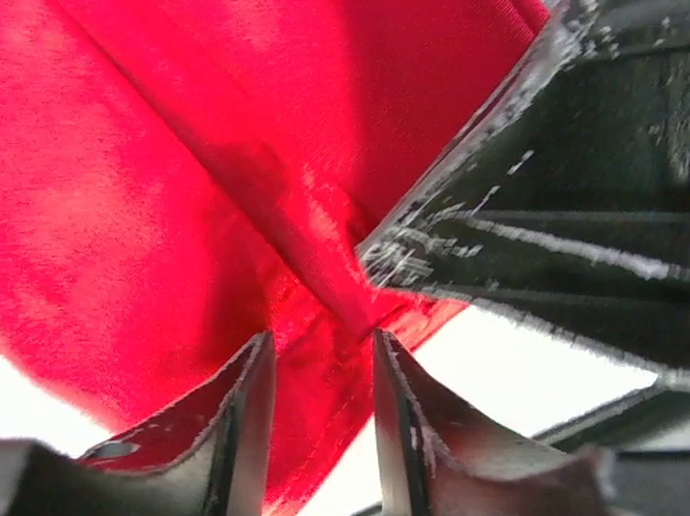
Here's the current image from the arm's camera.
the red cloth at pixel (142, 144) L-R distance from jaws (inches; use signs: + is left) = 2
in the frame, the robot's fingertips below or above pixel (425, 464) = above
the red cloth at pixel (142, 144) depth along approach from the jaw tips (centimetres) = 3
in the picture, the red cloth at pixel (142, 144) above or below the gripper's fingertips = above
